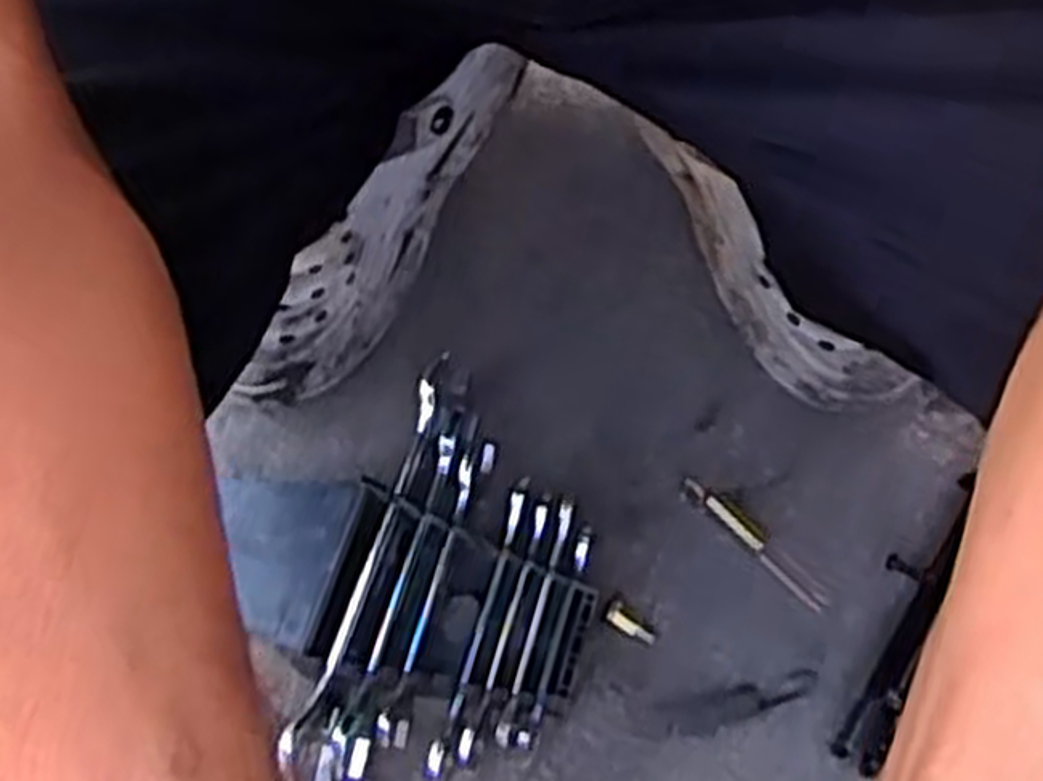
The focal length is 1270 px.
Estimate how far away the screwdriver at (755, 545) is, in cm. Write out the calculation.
Edges: (685, 478), (827, 608)
True span parallel to the image plane ≈ 10.0 cm
Apparent span = sqrt((827 - 685)^2 + (608 - 478)^2) = 193 px
Depth = focal length * true span / apparent span = 1270 * 10.0 / 193 = 65.8 cm
